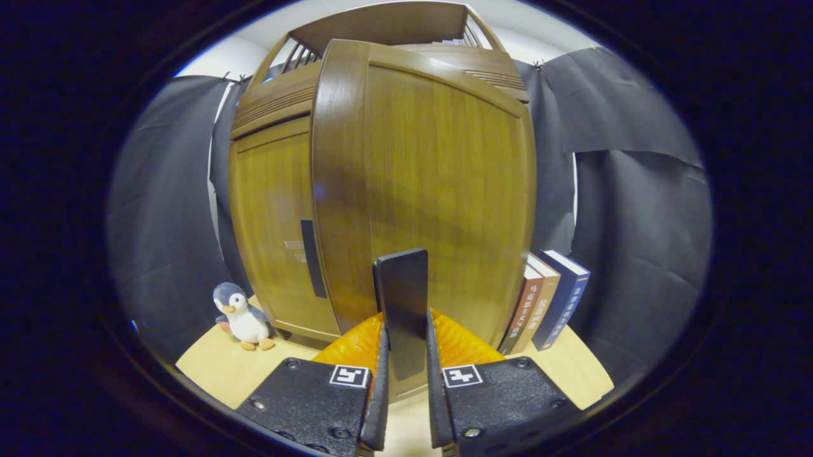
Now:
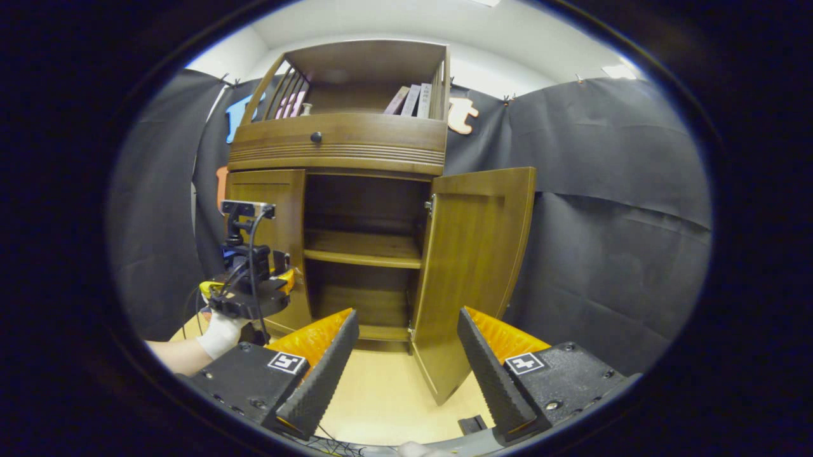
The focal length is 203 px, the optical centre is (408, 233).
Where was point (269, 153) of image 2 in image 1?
[282, 104]
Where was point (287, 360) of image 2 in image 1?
on the gripper
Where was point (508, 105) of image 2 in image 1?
[541, 70]
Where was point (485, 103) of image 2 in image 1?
[518, 65]
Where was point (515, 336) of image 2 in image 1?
on the gripper
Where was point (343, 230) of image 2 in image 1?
hidden
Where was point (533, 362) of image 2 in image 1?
on the gripper
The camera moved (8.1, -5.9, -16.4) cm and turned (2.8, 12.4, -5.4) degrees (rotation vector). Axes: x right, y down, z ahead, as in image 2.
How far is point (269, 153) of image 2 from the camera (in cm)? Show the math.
In image 1: (282, 104)
Lens distortion: too large to triangulate
Depth by eye ≈ 36.1 cm
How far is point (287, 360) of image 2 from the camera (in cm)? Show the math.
In image 1: it moves with the camera, so can't triangulate
Depth by eye ≈ 6.4 cm
